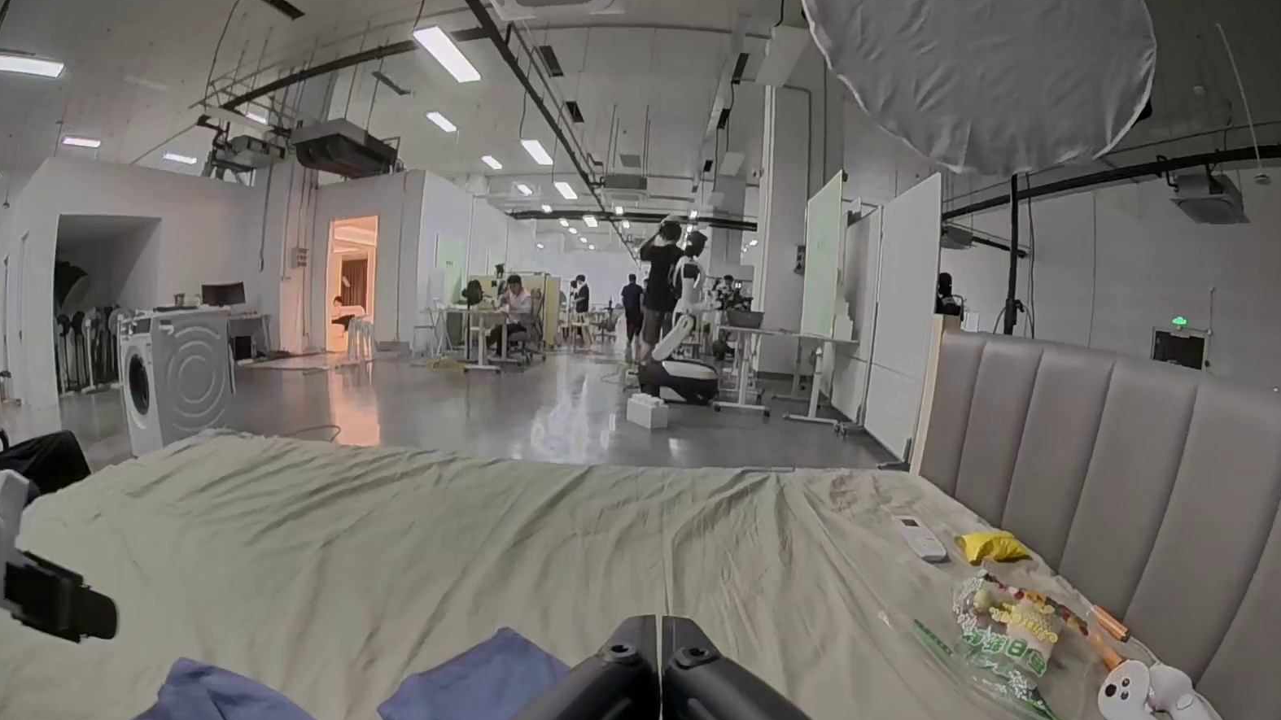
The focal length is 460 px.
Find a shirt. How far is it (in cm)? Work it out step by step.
Location: (663, 256)
Endpoints: (656, 310), (662, 242)
Size in pixels = √((662 - 656)² + (310 - 242)²) = 68 px
Actual size ≈ 63.5 cm
Distance = focal length × actual size / size in pixels = 460 × 63.5 / 68 = 429.6 cm
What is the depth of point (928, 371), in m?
0.978
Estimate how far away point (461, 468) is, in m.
0.885
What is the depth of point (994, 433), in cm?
72.2
